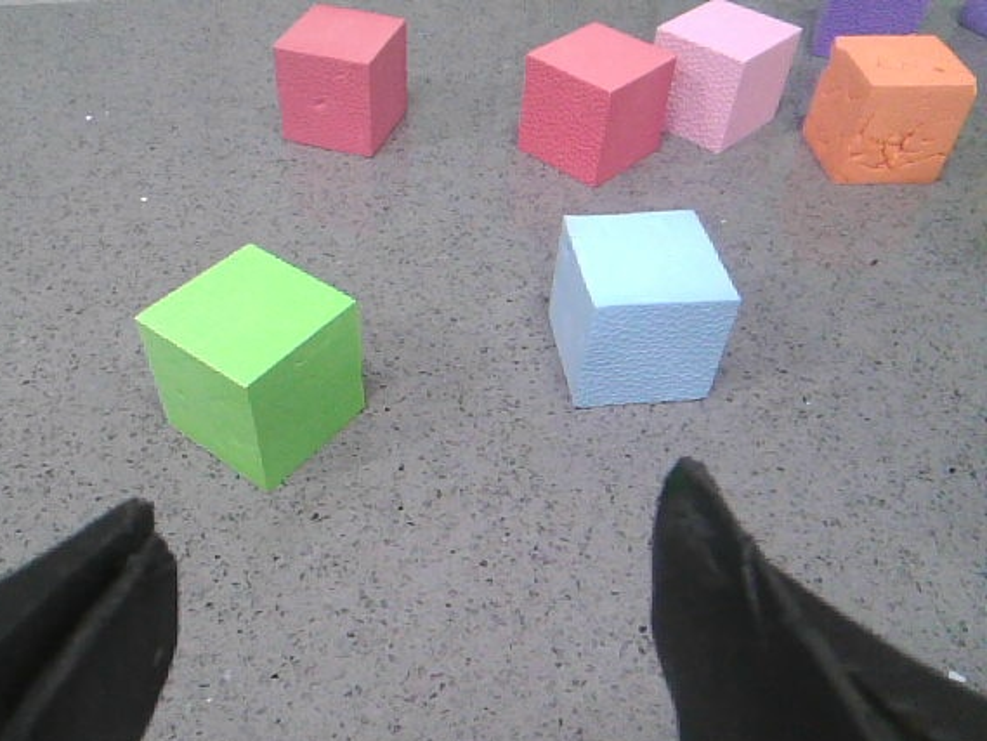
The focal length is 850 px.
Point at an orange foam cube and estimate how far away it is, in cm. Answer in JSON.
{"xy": [895, 94], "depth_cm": 45.5}
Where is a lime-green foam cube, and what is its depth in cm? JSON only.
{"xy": [252, 346], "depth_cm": 31.1}
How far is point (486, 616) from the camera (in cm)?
30.3
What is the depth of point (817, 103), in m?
0.51
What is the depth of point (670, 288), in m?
0.34
